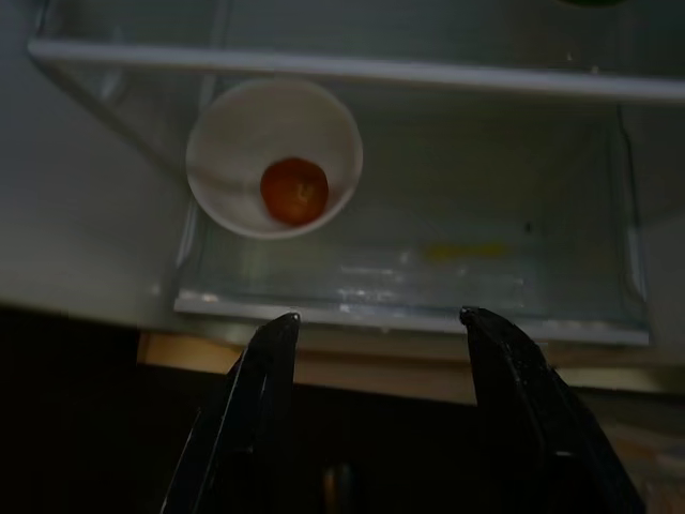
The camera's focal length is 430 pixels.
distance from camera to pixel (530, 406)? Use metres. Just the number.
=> 0.073
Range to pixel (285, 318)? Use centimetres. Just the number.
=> 10.3
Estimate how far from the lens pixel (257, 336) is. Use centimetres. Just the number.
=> 9.7
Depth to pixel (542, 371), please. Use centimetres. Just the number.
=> 7.8
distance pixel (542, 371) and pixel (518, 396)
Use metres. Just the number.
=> 0.007
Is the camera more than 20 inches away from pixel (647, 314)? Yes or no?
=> no
